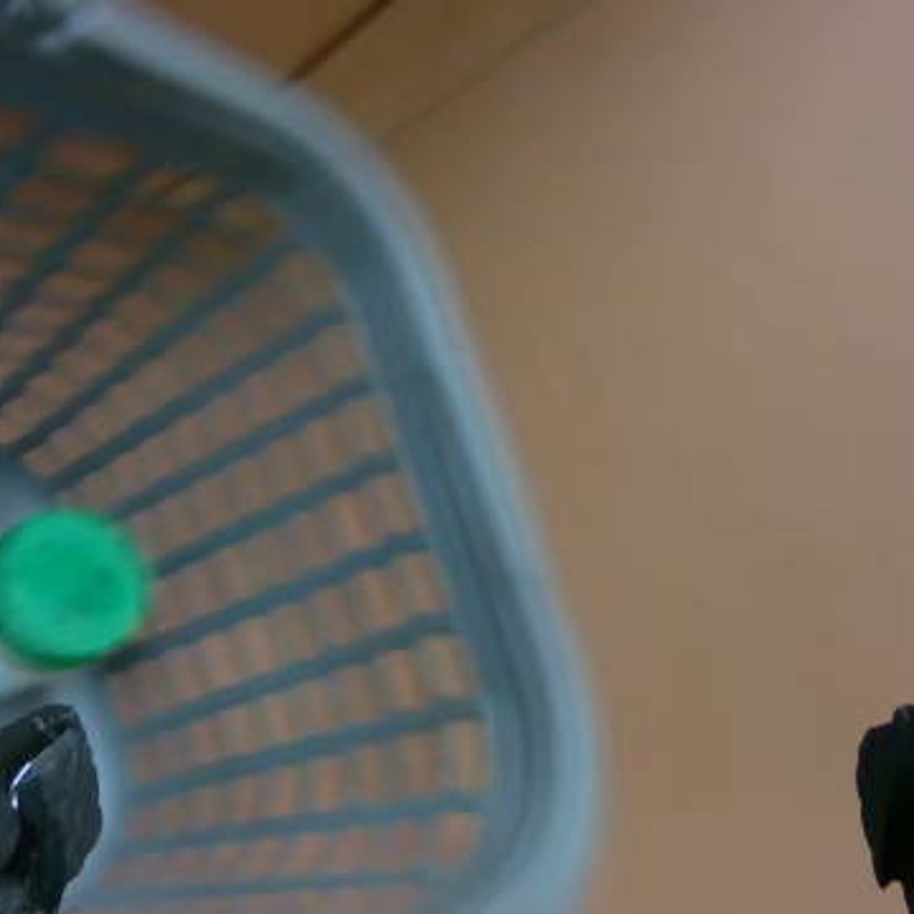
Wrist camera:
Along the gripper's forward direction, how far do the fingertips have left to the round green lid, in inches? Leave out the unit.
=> 8.5
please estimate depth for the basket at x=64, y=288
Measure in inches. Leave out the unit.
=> 13.1
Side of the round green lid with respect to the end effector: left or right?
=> left
